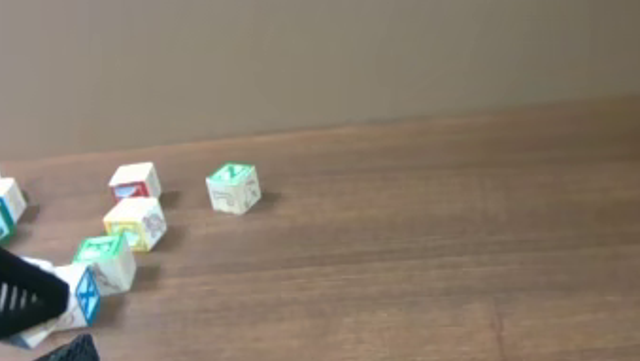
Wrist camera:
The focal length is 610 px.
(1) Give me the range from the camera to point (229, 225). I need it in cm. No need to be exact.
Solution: approximately 50 cm
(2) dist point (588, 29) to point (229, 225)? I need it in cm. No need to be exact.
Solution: approximately 39 cm
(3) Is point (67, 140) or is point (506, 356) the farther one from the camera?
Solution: point (67, 140)
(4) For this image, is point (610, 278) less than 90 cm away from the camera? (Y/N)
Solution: Y
